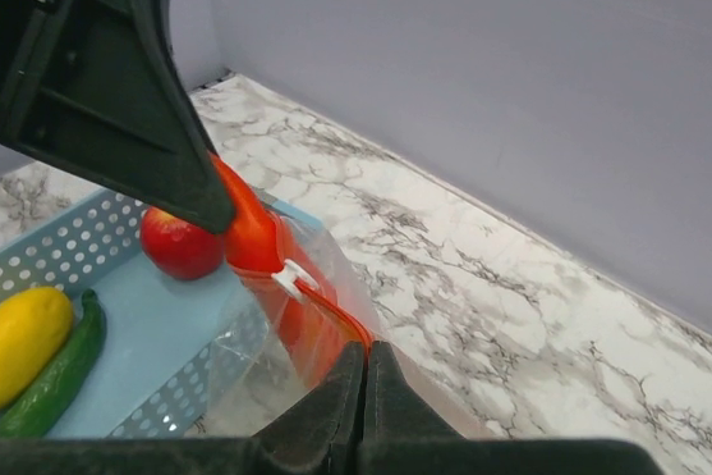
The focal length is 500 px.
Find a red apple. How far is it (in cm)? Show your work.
Pixel: (187, 252)
Opposite edges: (141, 232), (218, 266)
Size in the image = sqrt((218 - 141)^2 + (266 - 232)^2) = 84 px
True size: about 7.6 cm
Distance = focal length * true size / size in the image = 500 * 7.6 / 84 = 45.2 cm
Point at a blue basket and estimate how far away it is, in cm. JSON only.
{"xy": [68, 256], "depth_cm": 46.0}
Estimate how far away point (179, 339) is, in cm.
45.7
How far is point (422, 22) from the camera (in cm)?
51.7
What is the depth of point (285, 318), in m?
0.190
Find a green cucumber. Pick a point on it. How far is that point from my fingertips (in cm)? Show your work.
Where the fingertips would meet: at (370, 354), depth: about 14.9 cm
Green cucumber: at (53, 391), depth: about 39.3 cm
Forward = object depth - fingertip depth = 39.3 - 14.9 = 24.4 cm
Right of the fingertips: about -26.1 cm
Down from the fingertips: about 6.2 cm
Total distance = sqrt(forward^2 + right^2 + down^2) = sqrt(24.4^2 + (-26.1)^2 + 6.2^2) = 36.3 cm
